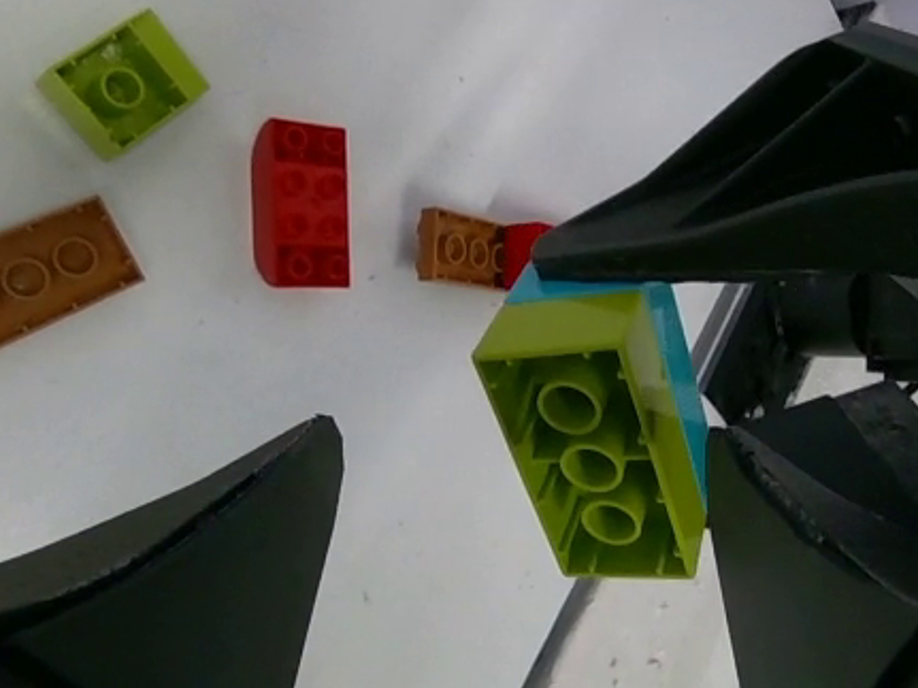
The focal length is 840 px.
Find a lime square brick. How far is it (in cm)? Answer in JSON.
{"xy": [118, 88], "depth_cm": 27.4}
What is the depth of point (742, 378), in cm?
53.1
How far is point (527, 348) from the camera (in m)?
0.159
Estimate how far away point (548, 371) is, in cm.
16.5
